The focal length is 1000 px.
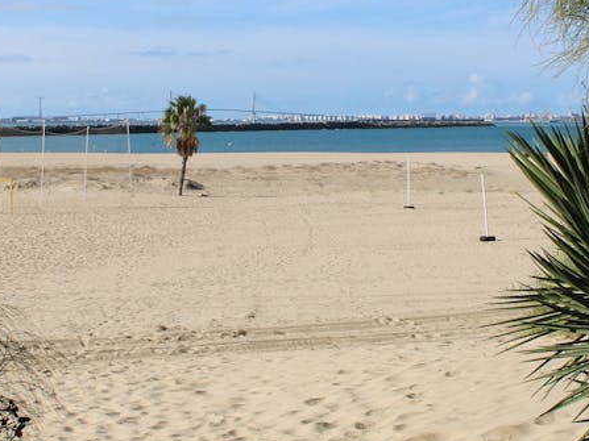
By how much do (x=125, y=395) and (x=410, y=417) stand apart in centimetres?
246

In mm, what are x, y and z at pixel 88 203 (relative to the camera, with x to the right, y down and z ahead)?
(-5761, -497, 28201)

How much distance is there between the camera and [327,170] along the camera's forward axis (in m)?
45.2

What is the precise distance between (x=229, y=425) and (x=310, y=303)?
565 cm

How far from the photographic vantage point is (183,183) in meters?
33.7

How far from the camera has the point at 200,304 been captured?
41.9ft

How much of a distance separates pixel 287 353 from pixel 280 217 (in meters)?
14.7

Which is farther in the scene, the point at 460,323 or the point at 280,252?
the point at 280,252

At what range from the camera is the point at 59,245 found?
62.0 feet

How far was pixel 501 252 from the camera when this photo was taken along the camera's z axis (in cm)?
1758

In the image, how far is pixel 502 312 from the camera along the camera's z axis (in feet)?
39.0

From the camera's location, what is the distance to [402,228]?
855 inches

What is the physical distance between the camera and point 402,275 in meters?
15.1

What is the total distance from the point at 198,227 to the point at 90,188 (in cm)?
1129

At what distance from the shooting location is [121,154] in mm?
69867

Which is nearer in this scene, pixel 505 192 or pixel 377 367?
pixel 377 367

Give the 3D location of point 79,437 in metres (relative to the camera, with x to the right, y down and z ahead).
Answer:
(-1.47, 1.48, 7.01)

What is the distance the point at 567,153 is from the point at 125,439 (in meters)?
3.61

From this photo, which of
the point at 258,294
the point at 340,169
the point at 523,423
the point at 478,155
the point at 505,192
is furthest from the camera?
the point at 478,155

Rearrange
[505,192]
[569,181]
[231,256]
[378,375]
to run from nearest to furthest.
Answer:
1. [569,181]
2. [378,375]
3. [231,256]
4. [505,192]

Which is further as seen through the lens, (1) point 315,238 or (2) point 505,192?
(2) point 505,192

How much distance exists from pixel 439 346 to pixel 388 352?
554 mm

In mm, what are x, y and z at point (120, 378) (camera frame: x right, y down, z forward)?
(-1524, 1378, 8930)
